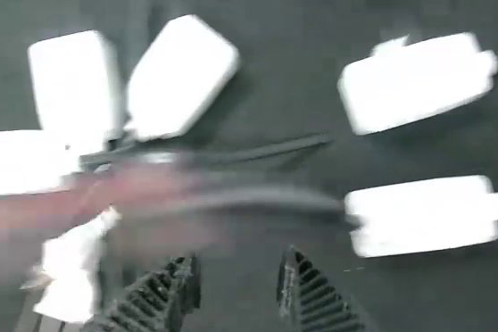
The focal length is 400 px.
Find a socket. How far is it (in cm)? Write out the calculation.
Location: (178, 72)
Edges: (141, 58), (207, 109)
Apparent size = sqrt((207 - 141)^2 + (109 - 58)^2) = 83 px
Real size: about 3.7 cm
Distance = focal length * real size / apparent size = 400 * 3.7 / 83 = 17.8 cm
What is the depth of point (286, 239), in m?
0.192
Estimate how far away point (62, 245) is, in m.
0.197
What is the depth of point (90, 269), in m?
0.200
